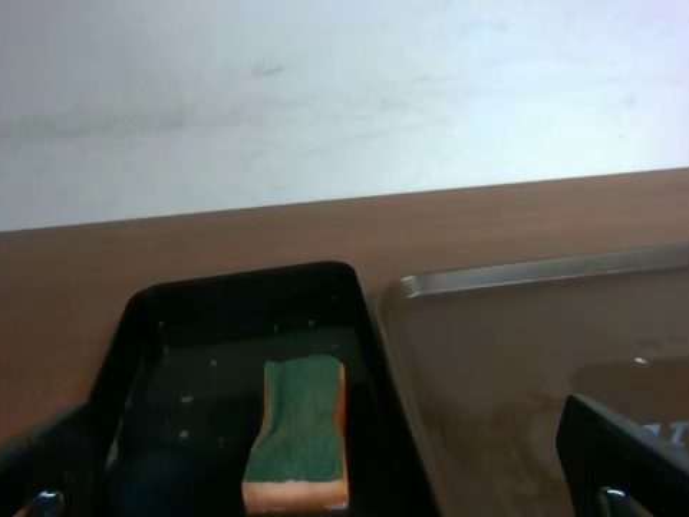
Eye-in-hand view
[INFO] the point at [75, 338] range from camera (centimetres): 40
[INFO] depth at the point at [3, 109] (centimetres): 54
[INFO] measured depth of the point at [138, 306] (centimetres): 37
